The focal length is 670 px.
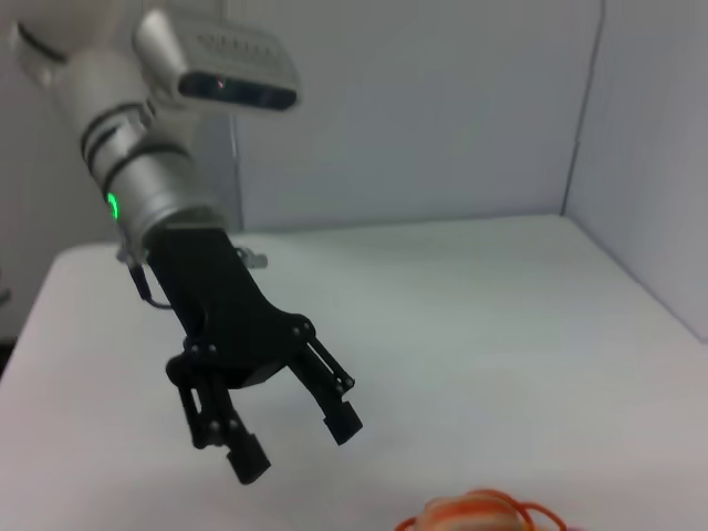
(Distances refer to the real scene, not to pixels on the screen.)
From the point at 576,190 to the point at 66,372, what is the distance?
0.602m

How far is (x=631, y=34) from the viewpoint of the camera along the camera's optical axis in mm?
703

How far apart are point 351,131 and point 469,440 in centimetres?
39.0

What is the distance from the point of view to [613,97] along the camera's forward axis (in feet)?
2.434

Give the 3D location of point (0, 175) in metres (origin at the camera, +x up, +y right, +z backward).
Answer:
(0.102, -0.399, -0.749)

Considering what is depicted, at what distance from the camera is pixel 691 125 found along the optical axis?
24.29 inches

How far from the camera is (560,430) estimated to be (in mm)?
492

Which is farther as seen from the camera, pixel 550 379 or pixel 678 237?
pixel 678 237

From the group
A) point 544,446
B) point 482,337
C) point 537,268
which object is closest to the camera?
point 544,446

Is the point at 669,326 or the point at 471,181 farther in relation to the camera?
the point at 471,181

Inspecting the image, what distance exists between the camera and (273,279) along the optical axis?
2.250 ft

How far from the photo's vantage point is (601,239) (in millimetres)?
777

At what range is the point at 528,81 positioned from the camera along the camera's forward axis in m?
0.756

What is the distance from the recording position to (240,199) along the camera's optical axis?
75.7 centimetres

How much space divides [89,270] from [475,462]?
45.0cm

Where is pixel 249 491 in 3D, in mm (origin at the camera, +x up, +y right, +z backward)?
(-147, -73, -441)

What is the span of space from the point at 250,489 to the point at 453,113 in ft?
1.577

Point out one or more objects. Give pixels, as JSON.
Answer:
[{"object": "basket", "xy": [533, 512]}]
